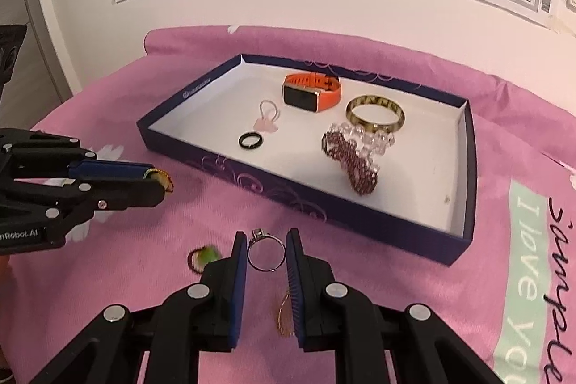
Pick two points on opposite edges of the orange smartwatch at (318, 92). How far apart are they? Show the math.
Actual size: about 6.2 cm
Edge pixels: (283, 92), (341, 92)
Size in the image = 341 - 283 = 58 px
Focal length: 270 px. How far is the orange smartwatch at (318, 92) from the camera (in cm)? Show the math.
Depth = focal length * actual size / size in the image = 270 * 6.2 / 58 = 28.9 cm
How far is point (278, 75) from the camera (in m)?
0.340
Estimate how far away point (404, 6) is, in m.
0.274
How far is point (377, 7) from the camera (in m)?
0.298
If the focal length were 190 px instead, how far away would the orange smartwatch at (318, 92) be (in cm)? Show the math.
Depth = focal length * actual size / size in the image = 190 * 6.2 / 58 = 20.3 cm
